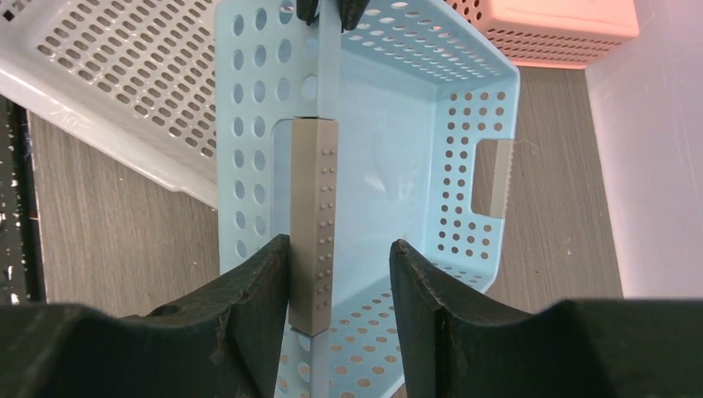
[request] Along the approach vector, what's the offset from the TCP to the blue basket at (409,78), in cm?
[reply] 20.7 centimetres
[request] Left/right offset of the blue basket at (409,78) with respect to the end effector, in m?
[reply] right 0.059 metres
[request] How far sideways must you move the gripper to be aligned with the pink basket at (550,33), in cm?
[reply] right 25.0 centimetres
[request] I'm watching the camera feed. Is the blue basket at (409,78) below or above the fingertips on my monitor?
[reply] above
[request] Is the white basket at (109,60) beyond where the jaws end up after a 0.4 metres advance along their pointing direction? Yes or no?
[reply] no
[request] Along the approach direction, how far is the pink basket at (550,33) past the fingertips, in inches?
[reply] 13.8 inches
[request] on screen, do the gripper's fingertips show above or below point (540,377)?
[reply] above
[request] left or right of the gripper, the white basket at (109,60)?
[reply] left
